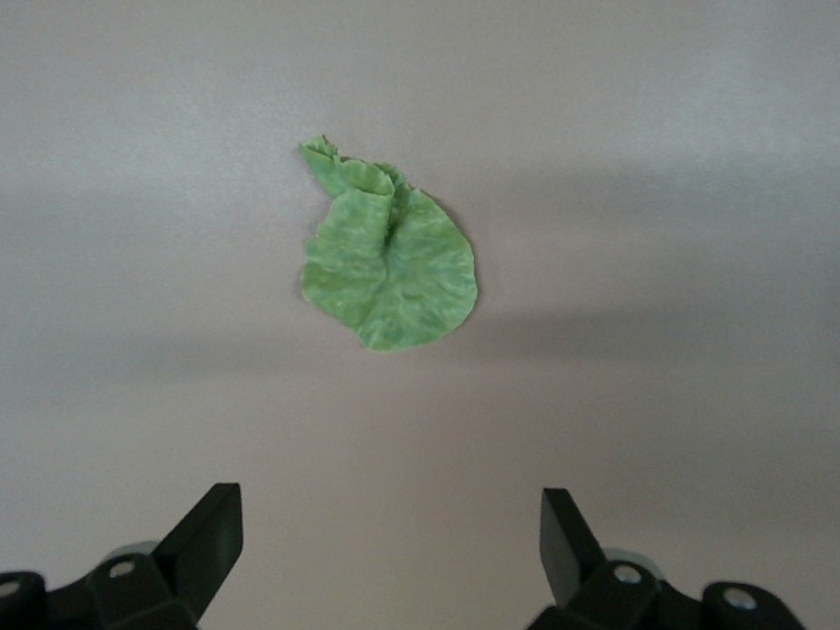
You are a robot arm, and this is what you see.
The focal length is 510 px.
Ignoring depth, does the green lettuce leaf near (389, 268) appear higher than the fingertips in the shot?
Yes.
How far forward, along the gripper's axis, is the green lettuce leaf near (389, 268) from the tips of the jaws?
17.9 cm or so.
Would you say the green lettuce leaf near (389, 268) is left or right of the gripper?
Looks like left.
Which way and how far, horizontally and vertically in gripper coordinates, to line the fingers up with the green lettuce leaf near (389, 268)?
Go 1.3 cm to the left and 8.1 cm up.
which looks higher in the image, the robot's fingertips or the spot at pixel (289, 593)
In the image, the robot's fingertips appear higher than the spot at pixel (289, 593).
